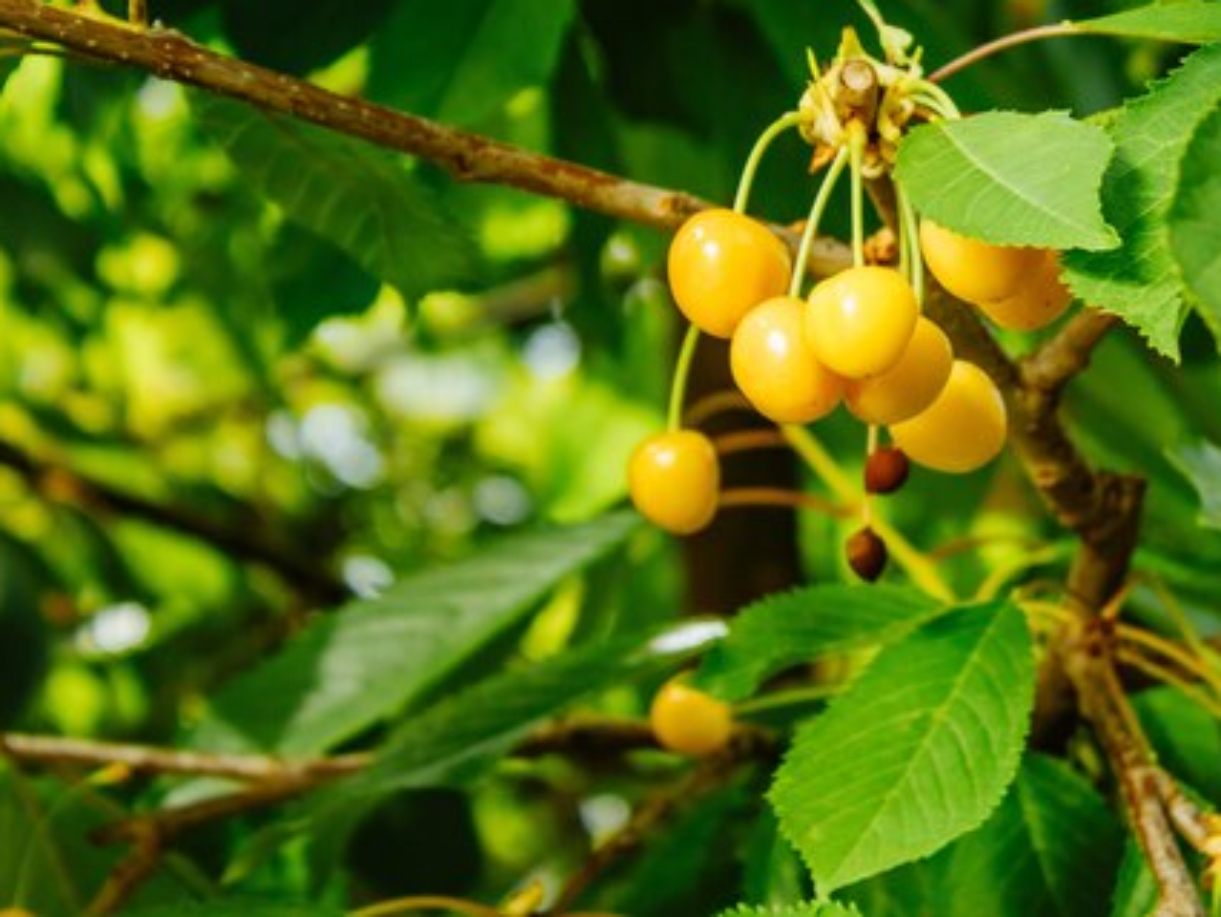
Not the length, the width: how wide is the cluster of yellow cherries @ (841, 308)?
59 millimeters
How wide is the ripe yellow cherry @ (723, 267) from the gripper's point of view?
20 millimeters
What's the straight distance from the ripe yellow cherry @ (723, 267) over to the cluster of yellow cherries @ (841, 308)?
32 millimeters
